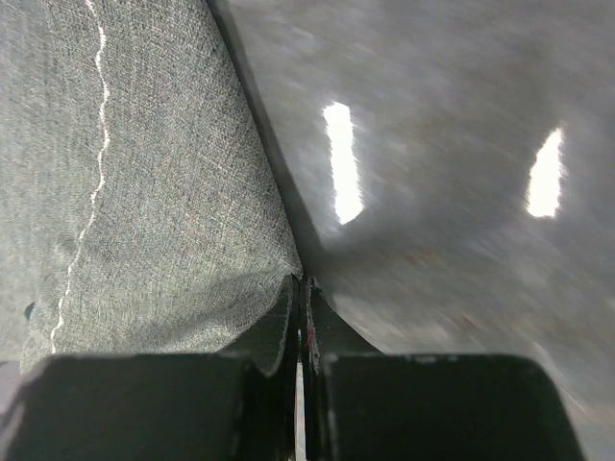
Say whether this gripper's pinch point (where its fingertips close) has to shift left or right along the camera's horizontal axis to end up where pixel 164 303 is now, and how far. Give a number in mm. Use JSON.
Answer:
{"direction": "left", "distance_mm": 66}

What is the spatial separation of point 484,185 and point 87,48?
166mm

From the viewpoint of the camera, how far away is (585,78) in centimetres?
9.5

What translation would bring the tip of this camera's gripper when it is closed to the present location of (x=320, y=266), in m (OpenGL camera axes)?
(0.008, 0.007, -0.002)

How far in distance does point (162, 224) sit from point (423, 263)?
112 millimetres

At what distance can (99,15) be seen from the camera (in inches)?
5.85

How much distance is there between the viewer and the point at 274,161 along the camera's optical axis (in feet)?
0.467

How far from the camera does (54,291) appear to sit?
0.222 meters

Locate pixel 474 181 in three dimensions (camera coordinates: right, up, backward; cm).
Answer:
(5.2, 1.5, -11.5)

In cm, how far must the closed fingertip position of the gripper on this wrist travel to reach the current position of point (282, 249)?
1.5

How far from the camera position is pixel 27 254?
0.766 feet

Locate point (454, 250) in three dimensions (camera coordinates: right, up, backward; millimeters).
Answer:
(50, -6, -125)

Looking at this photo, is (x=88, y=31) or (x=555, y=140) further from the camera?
(x=88, y=31)

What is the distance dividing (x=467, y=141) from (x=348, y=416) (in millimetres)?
102

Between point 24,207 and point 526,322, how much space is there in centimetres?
26.1

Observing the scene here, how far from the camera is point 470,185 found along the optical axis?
0.116 m

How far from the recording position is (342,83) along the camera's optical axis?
0.121m

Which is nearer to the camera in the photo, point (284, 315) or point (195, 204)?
point (284, 315)

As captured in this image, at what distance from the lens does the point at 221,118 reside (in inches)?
5.55

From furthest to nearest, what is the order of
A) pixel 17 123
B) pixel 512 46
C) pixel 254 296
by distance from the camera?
pixel 17 123 > pixel 254 296 > pixel 512 46

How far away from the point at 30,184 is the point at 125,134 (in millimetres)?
90

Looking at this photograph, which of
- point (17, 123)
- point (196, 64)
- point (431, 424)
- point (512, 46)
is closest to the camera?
point (431, 424)

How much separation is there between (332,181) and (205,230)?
5.9 cm

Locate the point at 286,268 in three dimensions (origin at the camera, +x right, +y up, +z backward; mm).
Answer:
(-8, -15, -152)

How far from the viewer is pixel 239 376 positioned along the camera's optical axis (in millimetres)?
33

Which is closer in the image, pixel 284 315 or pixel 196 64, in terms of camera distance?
pixel 284 315

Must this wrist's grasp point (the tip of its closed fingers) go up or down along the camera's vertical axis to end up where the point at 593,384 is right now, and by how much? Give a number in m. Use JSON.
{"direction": "down", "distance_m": 0.030}
